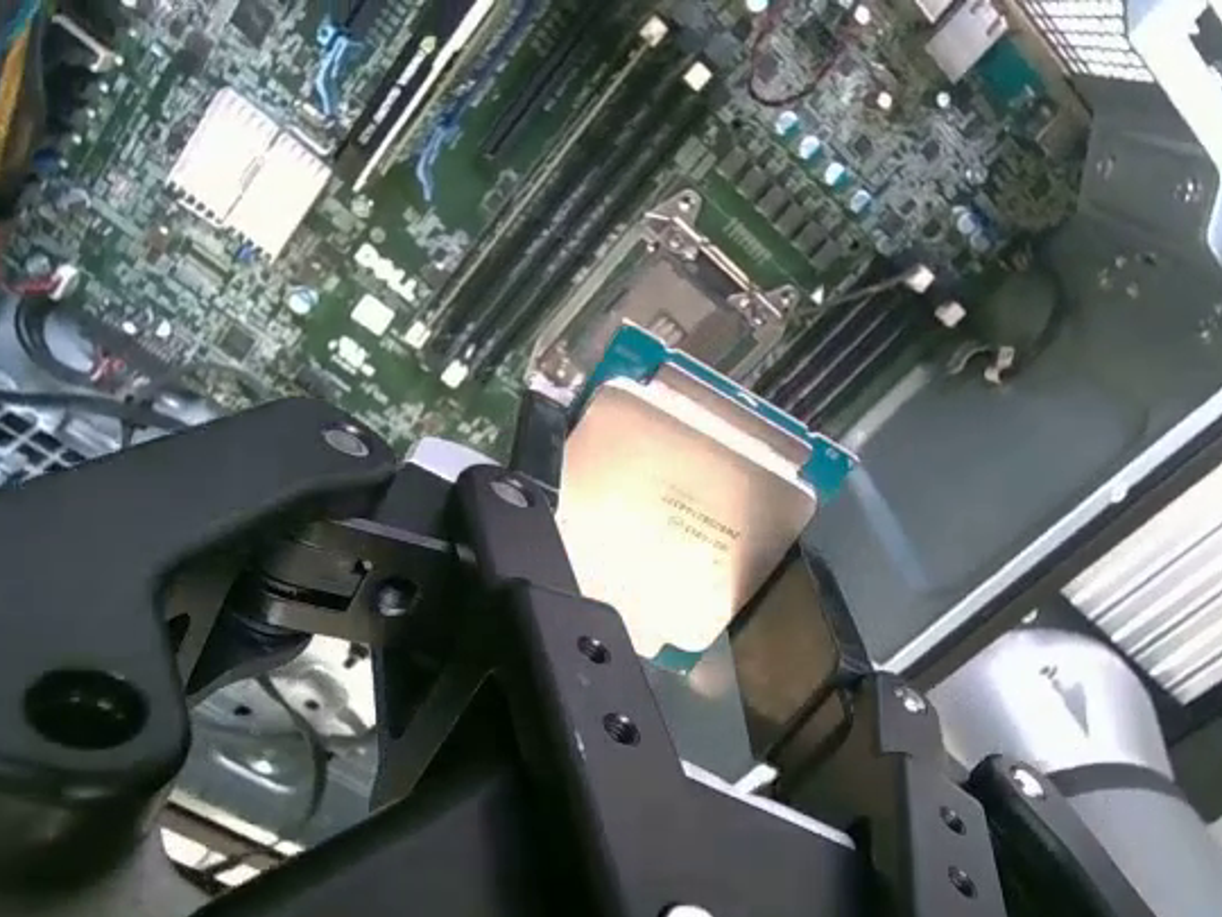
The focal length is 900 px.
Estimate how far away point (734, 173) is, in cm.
33.5
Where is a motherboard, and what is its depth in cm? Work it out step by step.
Position in the image: (392, 209)
Endpoints: (14, 226), (1051, 226)
Span in pixels = 1051 - 14 = 1037 px
Actual span ≈ 40.4 cm
Depth = focal length × actual span / span in pixels = 900 × 40.4 / 1037 = 35.1 cm
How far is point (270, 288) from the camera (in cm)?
35.4
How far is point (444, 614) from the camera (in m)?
0.104
